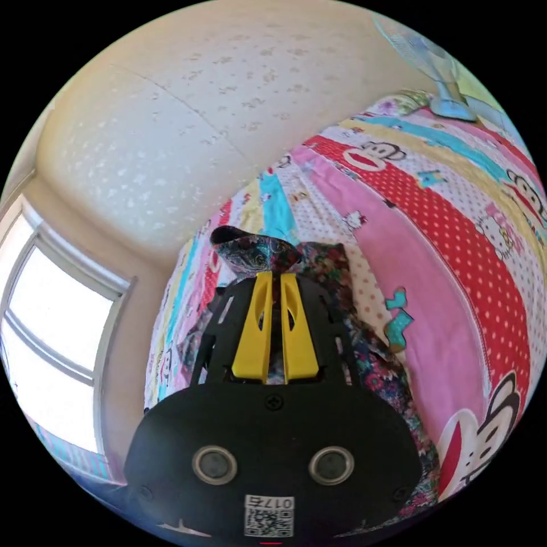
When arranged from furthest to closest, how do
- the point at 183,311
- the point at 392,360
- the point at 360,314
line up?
the point at 183,311
the point at 360,314
the point at 392,360

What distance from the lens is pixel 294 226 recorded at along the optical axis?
0.388 meters

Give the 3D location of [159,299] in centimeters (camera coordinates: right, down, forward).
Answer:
(-98.2, 16.9, 116.0)

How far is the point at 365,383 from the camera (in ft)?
0.489

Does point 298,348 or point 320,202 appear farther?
point 320,202

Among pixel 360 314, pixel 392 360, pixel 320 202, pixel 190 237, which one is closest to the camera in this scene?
pixel 392 360

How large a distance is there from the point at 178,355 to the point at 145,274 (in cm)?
109.8

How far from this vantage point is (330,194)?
374mm

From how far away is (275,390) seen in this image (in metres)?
0.048

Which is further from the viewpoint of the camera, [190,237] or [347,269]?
[190,237]

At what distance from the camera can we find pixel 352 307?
7.86 inches

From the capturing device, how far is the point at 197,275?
66.0 cm

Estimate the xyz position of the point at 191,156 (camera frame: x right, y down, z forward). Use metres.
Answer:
(-0.463, -0.686, 0.659)

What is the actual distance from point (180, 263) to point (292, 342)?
1106mm

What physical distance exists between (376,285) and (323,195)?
0.304 m

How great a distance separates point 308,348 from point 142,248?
1583 millimetres

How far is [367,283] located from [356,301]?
31 mm

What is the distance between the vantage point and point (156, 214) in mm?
898

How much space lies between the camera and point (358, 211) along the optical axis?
11.31 inches

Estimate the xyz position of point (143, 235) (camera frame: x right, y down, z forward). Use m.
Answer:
(-1.056, -0.355, 1.003)

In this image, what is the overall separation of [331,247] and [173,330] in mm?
673

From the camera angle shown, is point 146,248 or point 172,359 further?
point 146,248

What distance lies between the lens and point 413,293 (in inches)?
6.24
